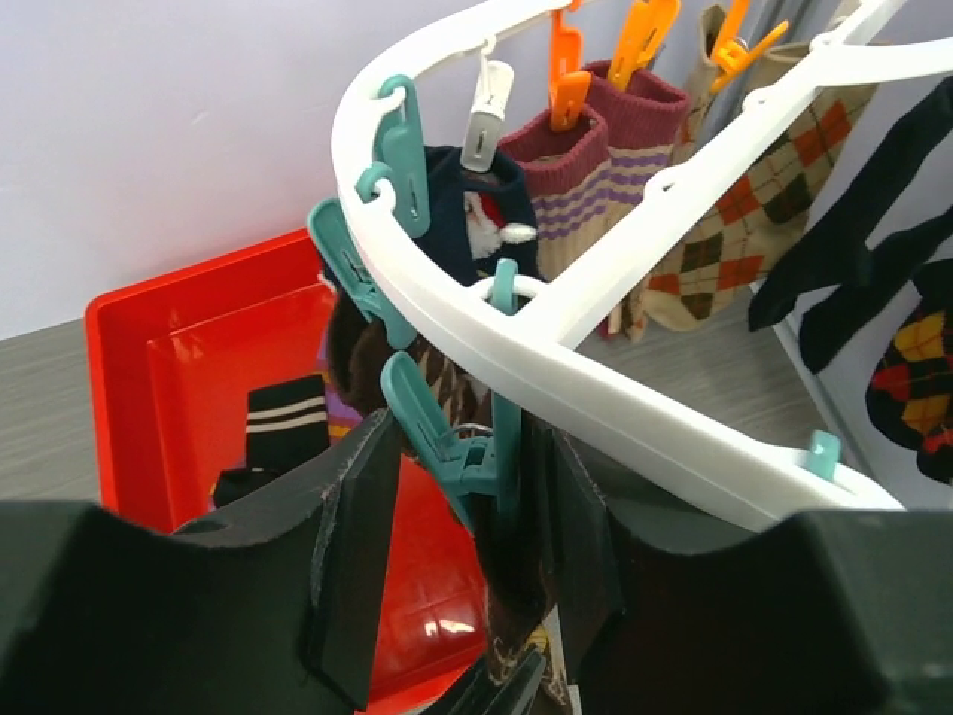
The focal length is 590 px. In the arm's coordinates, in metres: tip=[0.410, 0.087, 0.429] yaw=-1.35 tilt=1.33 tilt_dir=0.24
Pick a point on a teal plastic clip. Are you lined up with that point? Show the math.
Teal plastic clip: at (398, 142)
Going straight down, the gripper lands at: (467, 427)
Error right in the picture ≈ -0.020 m
Error up in the picture ≈ 0.083 m
Picture right, in the arm's axes = (cos(yaw), sin(yaw)) = (cos(-1.35), sin(-1.35)) = (0.219, -0.976)
Picture up, in the arm's axes = (-sin(yaw), cos(yaw)) = (0.976, 0.219)
Move = error right * picture right + error up * picture up = -0.020 * (0.219, -0.976) + 0.083 * (0.976, 0.219) = (0.077, 0.038) m
New position = tip + move = (0.410, 0.087) + (0.077, 0.038) = (0.487, 0.125) m
Distance to move = sqrt(0.077^2 + 0.038^2) = 0.086 m
Lined up (within 0.02 m)? 0.086 >= 0.02, so no
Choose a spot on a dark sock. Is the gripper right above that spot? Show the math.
Dark sock: at (920, 130)
Going straight down, the gripper lands at: (467, 427)
Error right in the picture ≈ 0.242 m
Error up in the picture ≈ 0.208 m
Picture right, in the arm's axes = (cos(yaw), sin(yaw)) = (cos(-1.35), sin(-1.35)) = (0.219, -0.976)
Picture up, in the arm's axes = (-sin(yaw), cos(yaw)) = (0.976, 0.219)
Move = error right * picture right + error up * picture up = 0.242 * (0.219, -0.976) + 0.208 * (0.976, 0.219) = (0.256, -0.191) m
New position = tip + move = (0.410, 0.087) + (0.256, -0.191) = (0.666, -0.104) m
Distance to move = sqrt(0.256^2 + (-0.191)^2) = 0.319 m
Lined up (within 0.02 m)? 0.319 >= 0.02, so no
